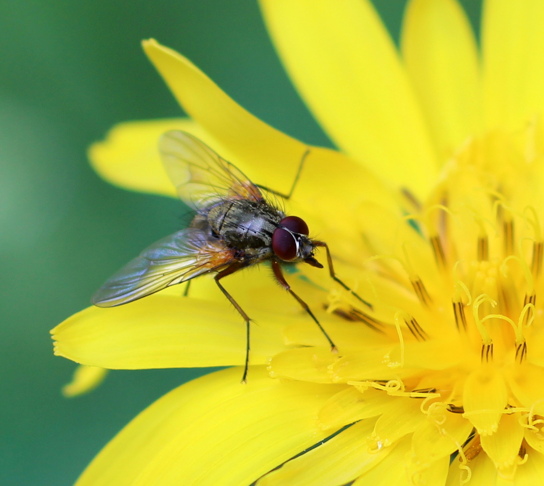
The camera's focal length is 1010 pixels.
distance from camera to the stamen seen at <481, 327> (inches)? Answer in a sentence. The stamen seen at <481, 327> appears at a camera distance of 1.4 inches.
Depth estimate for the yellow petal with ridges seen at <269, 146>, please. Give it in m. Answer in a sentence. The z-distance from the camera to the yellow petal with ridges seen at <269, 146> is 0.039 metres.
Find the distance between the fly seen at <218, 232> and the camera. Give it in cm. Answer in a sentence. The distance from the camera to the fly seen at <218, 232> is 3.7 centimetres.
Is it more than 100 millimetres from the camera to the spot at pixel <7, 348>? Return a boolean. False
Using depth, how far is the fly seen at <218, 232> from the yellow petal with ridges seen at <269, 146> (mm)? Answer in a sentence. Between the fly seen at <218, 232> and the yellow petal with ridges seen at <269, 146>, the distance is 4 millimetres.
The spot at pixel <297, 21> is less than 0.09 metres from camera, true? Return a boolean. True
